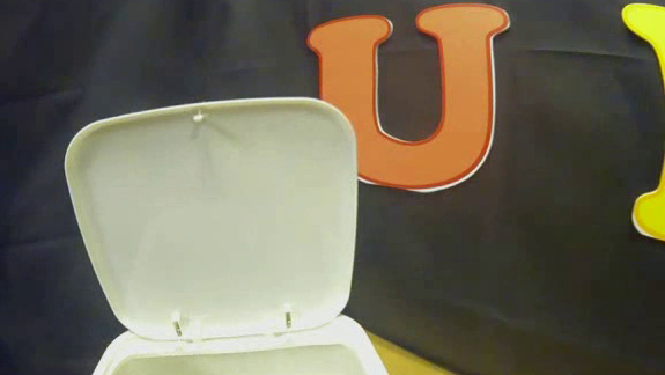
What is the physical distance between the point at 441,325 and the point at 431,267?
0.11 meters

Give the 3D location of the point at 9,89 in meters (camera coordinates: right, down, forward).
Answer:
(-0.750, -0.337, 0.621)

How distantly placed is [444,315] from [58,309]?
97.1cm

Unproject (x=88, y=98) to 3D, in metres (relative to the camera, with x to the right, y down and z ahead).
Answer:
(-0.555, -0.274, 0.722)

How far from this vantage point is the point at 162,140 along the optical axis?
0.21 meters

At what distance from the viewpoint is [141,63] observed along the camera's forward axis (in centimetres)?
64.7

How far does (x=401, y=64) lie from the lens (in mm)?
469

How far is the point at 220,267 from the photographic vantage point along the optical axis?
0.25 meters

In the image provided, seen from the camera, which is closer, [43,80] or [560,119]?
[560,119]

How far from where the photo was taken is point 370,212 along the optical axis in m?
0.52

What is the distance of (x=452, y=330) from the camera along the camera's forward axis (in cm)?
48.8

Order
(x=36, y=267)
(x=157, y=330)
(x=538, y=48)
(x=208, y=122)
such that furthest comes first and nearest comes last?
(x=36, y=267) → (x=538, y=48) → (x=157, y=330) → (x=208, y=122)

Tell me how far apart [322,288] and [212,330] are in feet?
0.32

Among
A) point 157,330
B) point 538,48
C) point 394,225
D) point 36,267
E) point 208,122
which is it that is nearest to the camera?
point 208,122

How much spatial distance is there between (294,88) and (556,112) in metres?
0.40

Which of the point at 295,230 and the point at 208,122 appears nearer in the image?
the point at 208,122

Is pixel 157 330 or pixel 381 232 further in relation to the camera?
pixel 381 232

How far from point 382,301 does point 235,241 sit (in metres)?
0.37

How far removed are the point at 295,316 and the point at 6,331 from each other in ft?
3.22

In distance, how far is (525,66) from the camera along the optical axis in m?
0.37

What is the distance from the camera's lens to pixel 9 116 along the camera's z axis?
0.64m

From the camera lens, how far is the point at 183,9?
610 mm

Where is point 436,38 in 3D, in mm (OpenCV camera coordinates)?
(138, -223, 434)
